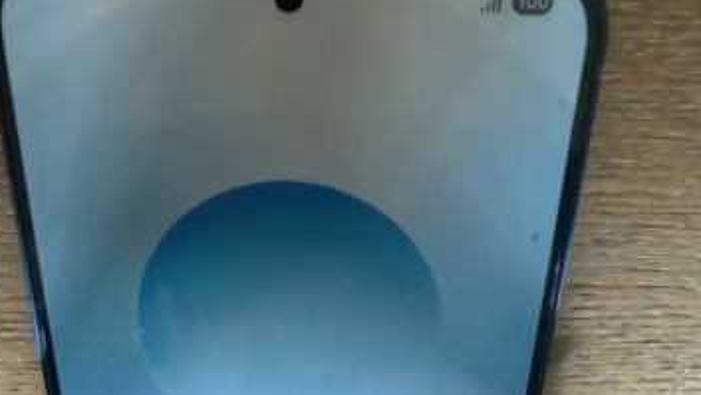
<question>Depth ordering question: the spot at pixel 356,78 in front of the spot at pixel 6,380 relative to the camera? Yes or no?</question>
<answer>yes</answer>
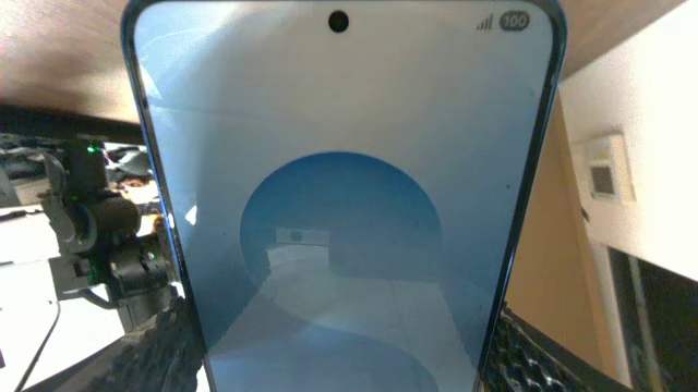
<question>Depth ordering question: the spot at pixel 328,82 in front of the spot at pixel 616,359 relative to the camera? Yes or no?</question>
<answer>yes</answer>
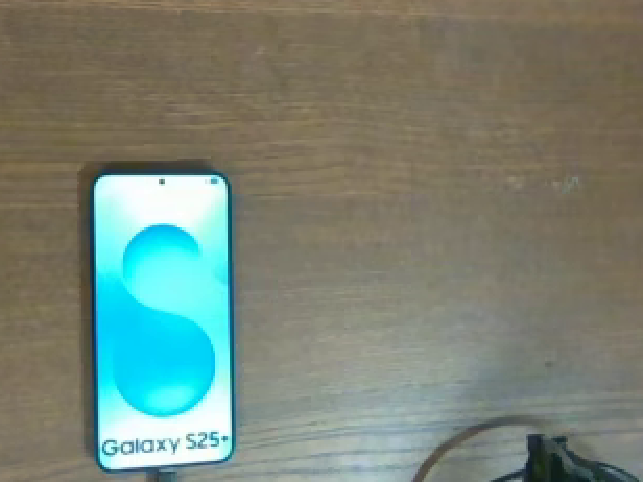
<question>Depth ordering question: the spot at pixel 297,32 in front of the spot at pixel 9,157 relative to the camera? Yes or no?</question>
<answer>no</answer>
